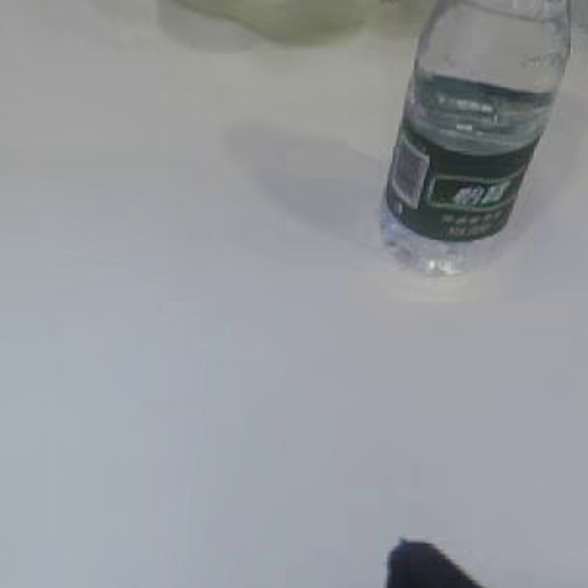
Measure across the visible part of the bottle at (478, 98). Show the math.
Real span: about 5.5 cm
Endpoints: (412, 82), (549, 116)
Apparent span = sqrt((549 - 412)^2 + (116 - 82)^2) = 141 px
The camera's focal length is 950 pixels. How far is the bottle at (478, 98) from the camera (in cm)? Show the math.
Distance = focal length * real span / apparent span = 950 * 5.5 / 141 = 37.1 cm
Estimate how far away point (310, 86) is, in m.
0.53
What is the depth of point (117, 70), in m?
0.54
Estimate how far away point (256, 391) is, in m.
0.41
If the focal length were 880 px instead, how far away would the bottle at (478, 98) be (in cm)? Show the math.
Distance = focal length * real span / apparent span = 880 * 5.5 / 141 = 34.3 cm
